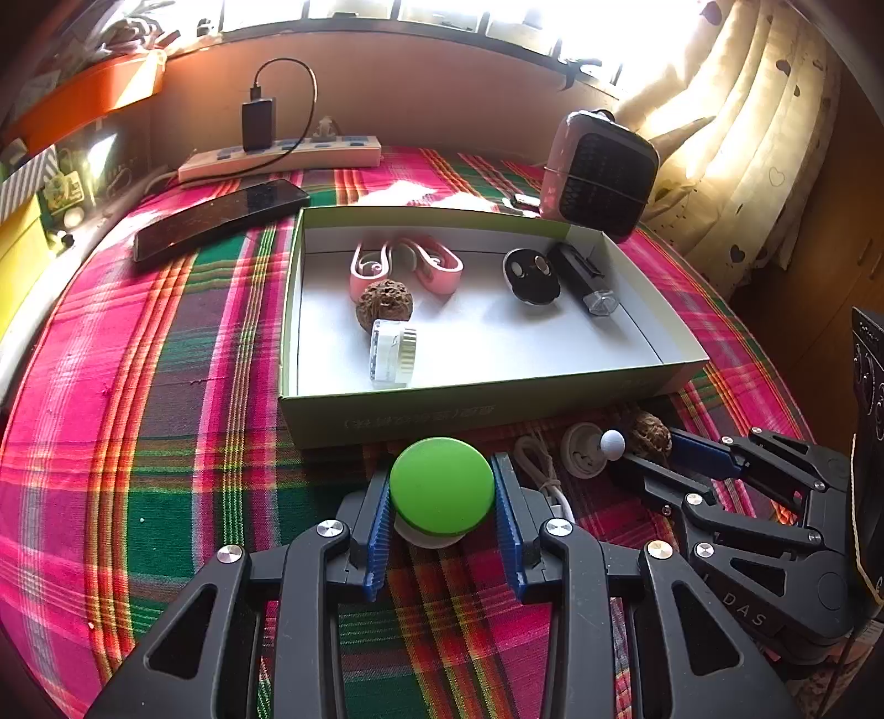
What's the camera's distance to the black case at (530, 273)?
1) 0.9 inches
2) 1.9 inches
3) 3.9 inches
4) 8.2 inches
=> 4) 8.2 inches
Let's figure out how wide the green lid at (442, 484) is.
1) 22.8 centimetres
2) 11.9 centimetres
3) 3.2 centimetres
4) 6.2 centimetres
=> 3) 3.2 centimetres
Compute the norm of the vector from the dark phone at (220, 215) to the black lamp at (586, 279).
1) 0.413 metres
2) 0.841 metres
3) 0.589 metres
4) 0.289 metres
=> 4) 0.289 metres
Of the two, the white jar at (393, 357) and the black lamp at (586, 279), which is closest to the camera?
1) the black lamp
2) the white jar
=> 2) the white jar
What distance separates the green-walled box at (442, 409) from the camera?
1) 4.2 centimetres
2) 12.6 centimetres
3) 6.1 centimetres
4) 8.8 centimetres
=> 2) 12.6 centimetres
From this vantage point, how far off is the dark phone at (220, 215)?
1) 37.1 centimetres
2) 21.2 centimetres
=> 2) 21.2 centimetres
